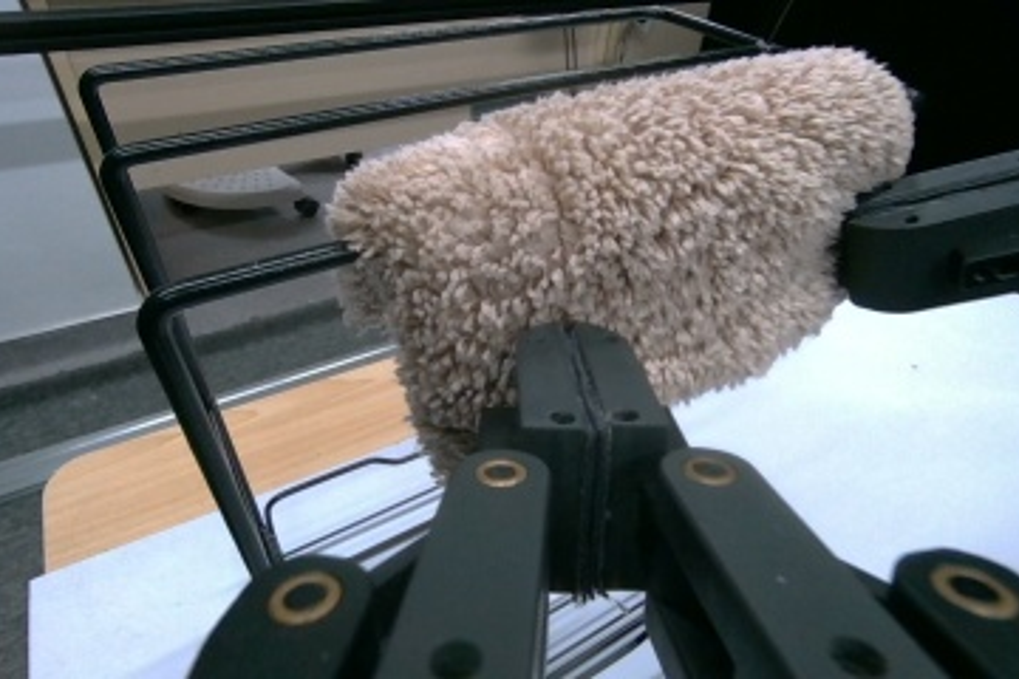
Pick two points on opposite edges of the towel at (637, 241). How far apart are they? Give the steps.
True size ≈ 7.1 cm
Edge pixels: (592, 89), (683, 396)
Size in pixels = √((683 − 592)² + (396 − 89)²) = 320 px
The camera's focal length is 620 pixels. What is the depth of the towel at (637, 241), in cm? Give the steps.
Distance from the camera = focal length × true size / size in pixels = 620 × 7.1 / 320 = 13.8 cm
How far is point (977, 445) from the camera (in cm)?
43.0
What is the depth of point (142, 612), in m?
0.305
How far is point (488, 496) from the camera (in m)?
0.065
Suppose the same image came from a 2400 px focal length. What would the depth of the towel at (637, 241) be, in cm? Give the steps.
Distance from the camera = focal length × true size / size in pixels = 2400 × 7.1 / 320 = 53.2 cm
